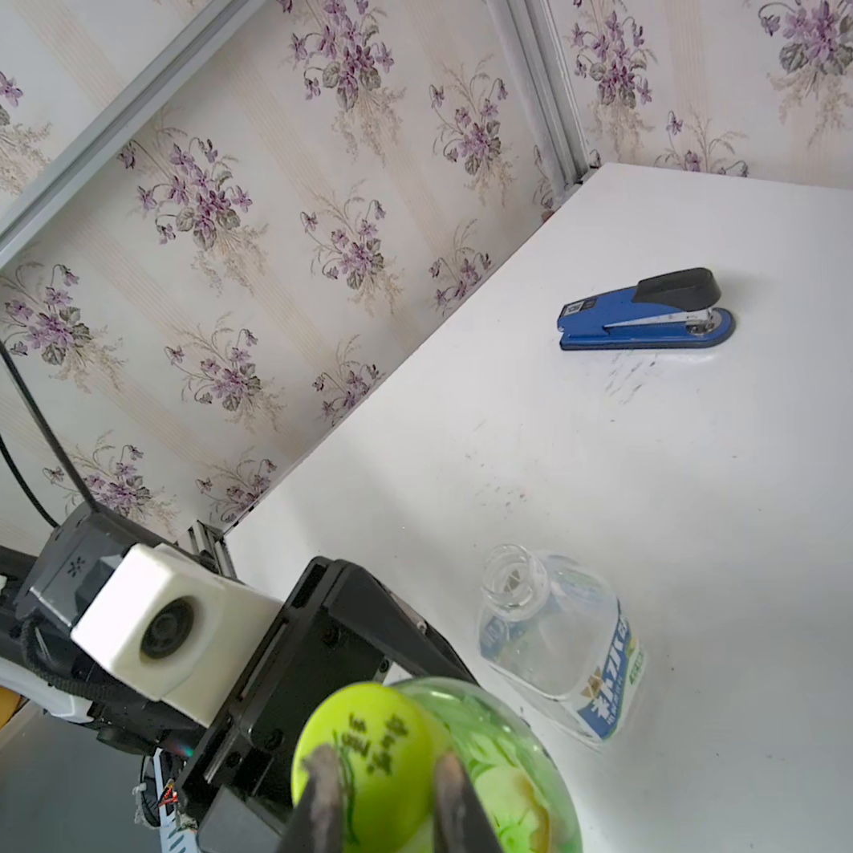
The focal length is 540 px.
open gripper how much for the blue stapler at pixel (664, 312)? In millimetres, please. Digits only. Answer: 57
